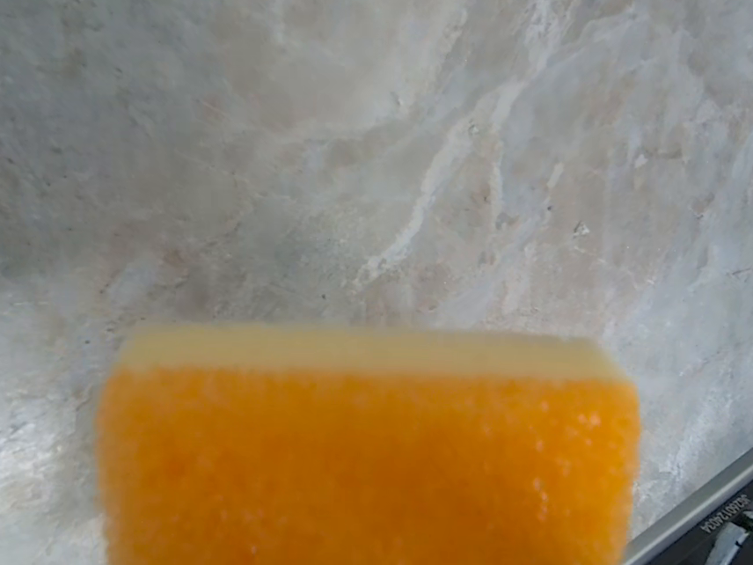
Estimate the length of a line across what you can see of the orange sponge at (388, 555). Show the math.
Physical size ≈ 6.6 cm
Opposite edges: (109, 555), (618, 555)
Size in pixels = 618 - 109 = 509 px
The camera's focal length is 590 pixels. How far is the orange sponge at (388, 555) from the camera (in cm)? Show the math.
Depth = focal length * physical size / size in pixels = 590 * 6.6 / 509 = 7.7 cm
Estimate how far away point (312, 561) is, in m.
0.076
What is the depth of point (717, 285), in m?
0.320
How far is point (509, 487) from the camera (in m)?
0.076
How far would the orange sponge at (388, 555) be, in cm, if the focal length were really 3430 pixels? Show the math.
Depth = focal length * physical size / size in pixels = 3430 * 6.6 / 509 = 44.5 cm
